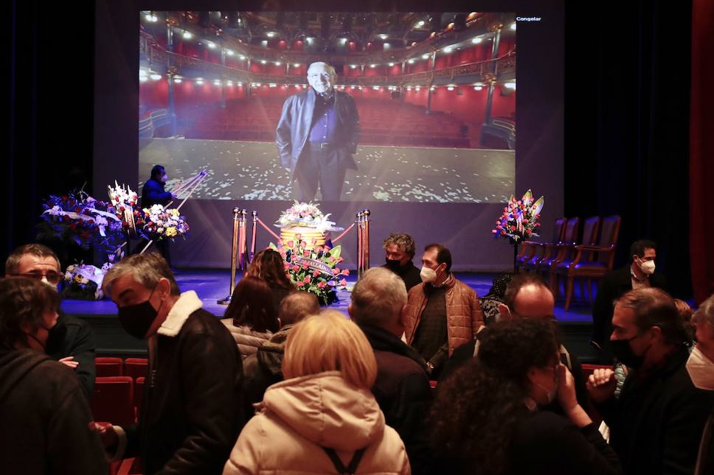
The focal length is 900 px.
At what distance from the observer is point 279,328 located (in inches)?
132

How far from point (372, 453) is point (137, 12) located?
11711mm

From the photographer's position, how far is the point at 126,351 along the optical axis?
22.9 ft

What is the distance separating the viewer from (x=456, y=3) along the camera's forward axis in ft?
42.1

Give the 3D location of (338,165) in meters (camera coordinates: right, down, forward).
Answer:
(-0.27, -1.04, 12.99)

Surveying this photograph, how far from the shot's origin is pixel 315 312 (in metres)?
3.06

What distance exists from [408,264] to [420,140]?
7903 millimetres

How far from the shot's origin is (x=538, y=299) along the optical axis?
305 cm

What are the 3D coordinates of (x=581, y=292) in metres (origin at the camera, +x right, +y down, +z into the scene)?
(2.47, 0.61, 10.10)

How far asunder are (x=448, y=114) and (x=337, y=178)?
186cm

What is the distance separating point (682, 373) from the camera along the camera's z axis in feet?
7.77

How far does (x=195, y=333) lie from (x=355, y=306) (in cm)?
58

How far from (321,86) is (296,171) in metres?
1.28

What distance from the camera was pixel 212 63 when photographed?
42.1ft

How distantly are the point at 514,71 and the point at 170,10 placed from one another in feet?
16.2

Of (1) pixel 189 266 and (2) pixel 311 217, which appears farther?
(1) pixel 189 266

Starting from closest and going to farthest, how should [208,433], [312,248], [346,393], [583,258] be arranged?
[346,393] < [208,433] < [312,248] < [583,258]

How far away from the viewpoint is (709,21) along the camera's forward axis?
328 inches

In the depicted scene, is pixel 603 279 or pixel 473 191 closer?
pixel 603 279

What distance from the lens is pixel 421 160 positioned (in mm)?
13061

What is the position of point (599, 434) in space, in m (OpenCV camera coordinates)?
(0.58, 0.47, 2.20)

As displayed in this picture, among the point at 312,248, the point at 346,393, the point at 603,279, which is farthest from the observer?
the point at 312,248

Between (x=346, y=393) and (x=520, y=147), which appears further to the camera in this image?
(x=520, y=147)
